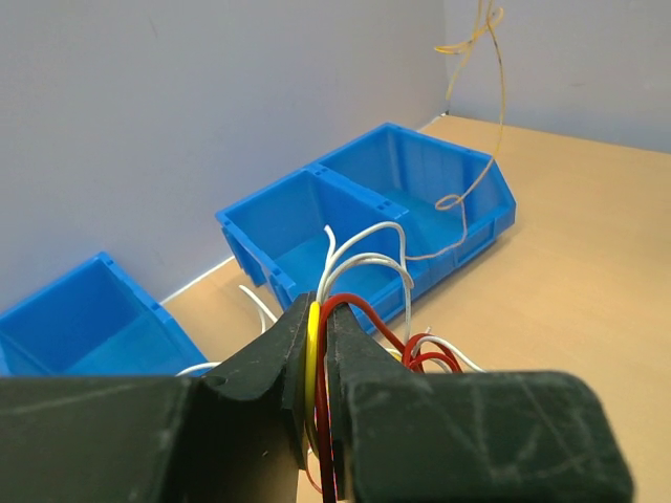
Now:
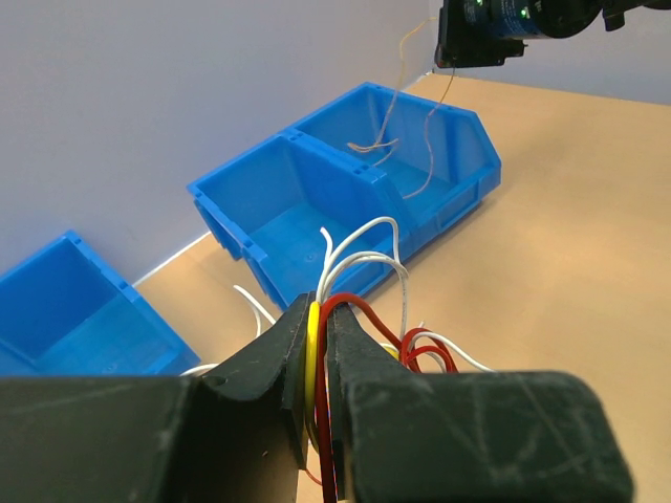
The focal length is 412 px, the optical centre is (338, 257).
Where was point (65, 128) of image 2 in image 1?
[109, 156]
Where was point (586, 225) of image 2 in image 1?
[598, 266]
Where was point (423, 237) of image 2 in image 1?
[440, 271]
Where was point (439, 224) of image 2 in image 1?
[456, 260]
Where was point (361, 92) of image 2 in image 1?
[382, 132]
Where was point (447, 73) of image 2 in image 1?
[461, 115]
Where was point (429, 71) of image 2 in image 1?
[444, 113]
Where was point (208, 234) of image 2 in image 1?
[230, 259]
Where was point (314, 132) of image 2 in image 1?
[337, 168]
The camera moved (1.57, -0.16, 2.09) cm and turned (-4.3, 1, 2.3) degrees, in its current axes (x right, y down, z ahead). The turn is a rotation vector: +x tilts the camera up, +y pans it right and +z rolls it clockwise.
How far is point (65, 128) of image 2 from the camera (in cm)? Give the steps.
Same point in image 1: (109, 156)
Lens distortion: small
Without the rotation = (109, 156) rotated by (4.3, -1, -2.3) degrees = (90, 131)
Parallax in x = 90 − 65 = 25 px
Pixels from centre = 90 − 338 = -248 px
Depth = (focal length × move right − pixels from centre × move ahead) ÷ parallax = (412 × 1.57 − (-248) × 2.09) ÷ 25 = (646.84 − (-518.32)) ÷ 25 = 1165.16 ÷ 25 = 46.6 cm
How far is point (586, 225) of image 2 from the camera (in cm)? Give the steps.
Same point in image 1: (598, 266)
Lens distortion: small
Without the rotation = (598, 266) rotated by (4.3, -1, -2.3) degrees = (588, 225)
Parallax in x = 588 − 586 = 2 px, too small to triangulate
Depth by eye ≈ 45.8 cm
